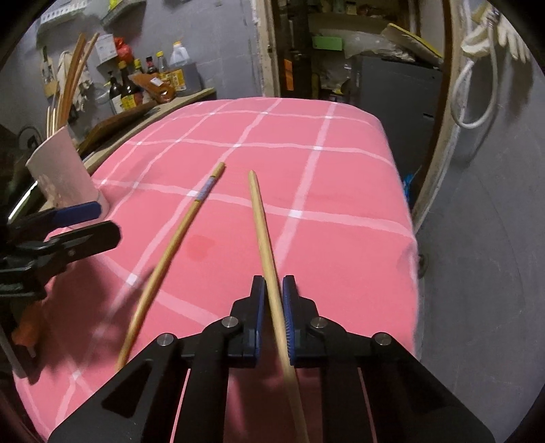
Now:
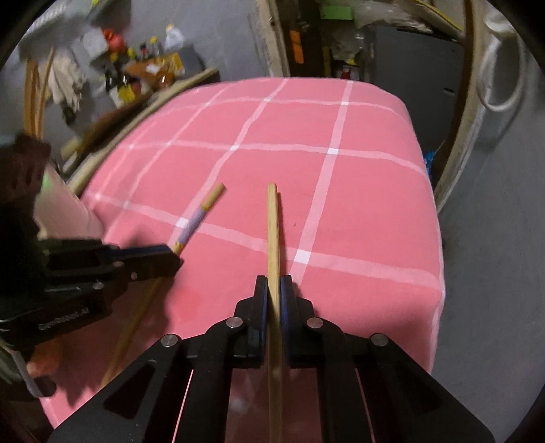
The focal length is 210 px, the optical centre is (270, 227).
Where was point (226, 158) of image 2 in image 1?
[230, 152]
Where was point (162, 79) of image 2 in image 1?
[164, 93]
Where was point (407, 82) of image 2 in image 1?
[389, 109]
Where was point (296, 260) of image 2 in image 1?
[290, 215]
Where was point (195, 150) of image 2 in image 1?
[202, 145]
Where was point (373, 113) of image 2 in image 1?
[351, 124]
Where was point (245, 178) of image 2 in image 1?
[247, 164]
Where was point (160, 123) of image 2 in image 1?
[167, 127]
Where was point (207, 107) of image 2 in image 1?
[212, 116]
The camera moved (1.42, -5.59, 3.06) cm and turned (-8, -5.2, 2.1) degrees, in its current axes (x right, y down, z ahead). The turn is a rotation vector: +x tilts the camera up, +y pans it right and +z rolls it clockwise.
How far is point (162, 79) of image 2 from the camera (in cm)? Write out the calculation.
Match in image 1: (164, 93)
Lens distortion: too large to triangulate
Estimated depth ≈ 56.5 cm
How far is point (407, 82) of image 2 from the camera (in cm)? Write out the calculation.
Match in image 1: (389, 109)
Lens distortion: too large to triangulate
Estimated depth ≈ 64.2 cm
